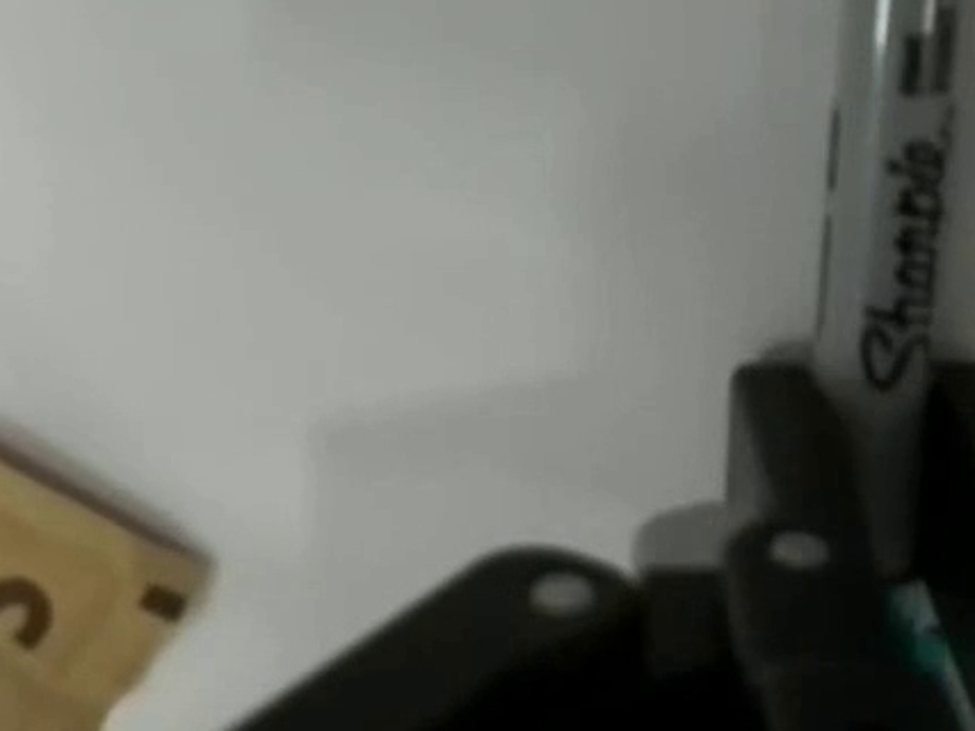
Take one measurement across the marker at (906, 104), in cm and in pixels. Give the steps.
Actual span ≈ 1.1 cm
Opposite edges: (837, 99), (951, 108)
Span in pixels = √((951 - 837)² + (108 - 99)²) = 114 px
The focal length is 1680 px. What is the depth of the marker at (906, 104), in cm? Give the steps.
Depth = focal length · actual span / span in pixels = 1680 · 1.1 / 114 = 16.2 cm
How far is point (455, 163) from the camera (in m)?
0.17
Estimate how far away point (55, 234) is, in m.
0.17
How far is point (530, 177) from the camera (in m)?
0.17
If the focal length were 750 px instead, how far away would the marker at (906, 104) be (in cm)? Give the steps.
Depth = focal length · actual span / span in pixels = 750 · 1.1 / 114 = 7.2 cm
